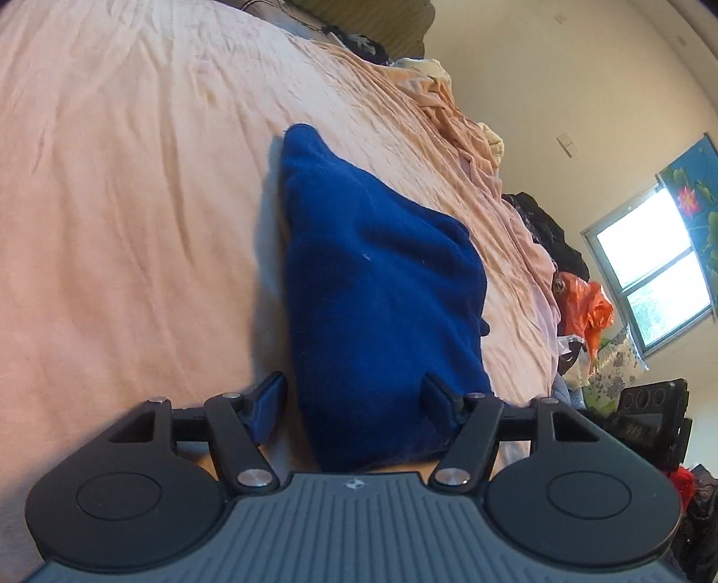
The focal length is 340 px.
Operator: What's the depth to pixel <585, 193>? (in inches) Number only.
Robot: 71.6
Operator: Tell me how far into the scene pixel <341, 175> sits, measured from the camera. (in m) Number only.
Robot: 0.217
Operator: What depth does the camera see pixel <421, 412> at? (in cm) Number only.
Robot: 13.5
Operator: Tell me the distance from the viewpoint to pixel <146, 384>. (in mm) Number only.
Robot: 100
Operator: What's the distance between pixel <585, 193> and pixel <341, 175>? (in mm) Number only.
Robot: 2347
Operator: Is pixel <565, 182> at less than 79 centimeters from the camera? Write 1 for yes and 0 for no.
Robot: 0
